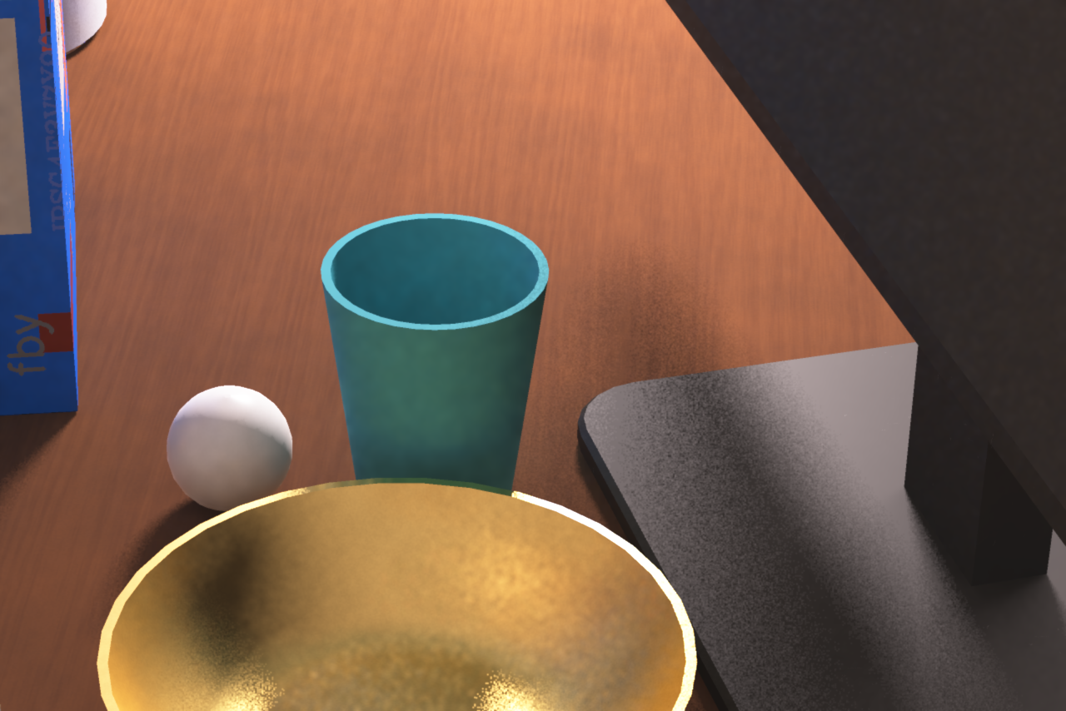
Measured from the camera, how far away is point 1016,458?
0.87 metres

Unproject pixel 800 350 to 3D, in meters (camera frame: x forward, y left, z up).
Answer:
(1.076, -0.093, 0.002)

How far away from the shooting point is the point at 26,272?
1004mm

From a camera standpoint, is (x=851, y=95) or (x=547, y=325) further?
(x=547, y=325)

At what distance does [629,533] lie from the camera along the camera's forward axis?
973mm

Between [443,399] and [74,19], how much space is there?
1.227ft

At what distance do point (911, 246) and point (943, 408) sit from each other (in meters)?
0.05

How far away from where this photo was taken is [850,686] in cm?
90.2

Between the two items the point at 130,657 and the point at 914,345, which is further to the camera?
the point at 914,345

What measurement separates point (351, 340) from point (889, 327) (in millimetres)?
234

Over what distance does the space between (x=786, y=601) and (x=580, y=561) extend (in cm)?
6.5

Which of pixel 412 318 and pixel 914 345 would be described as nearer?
pixel 412 318

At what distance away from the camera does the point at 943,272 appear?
90.6 centimetres

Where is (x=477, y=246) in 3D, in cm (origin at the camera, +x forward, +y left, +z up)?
(98.3, 1.8, 3.5)

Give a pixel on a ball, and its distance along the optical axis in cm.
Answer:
(229,448), 96.3 cm

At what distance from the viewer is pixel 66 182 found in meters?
1.04

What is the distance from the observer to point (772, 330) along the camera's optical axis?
3.567 ft

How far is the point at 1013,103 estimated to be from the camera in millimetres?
840
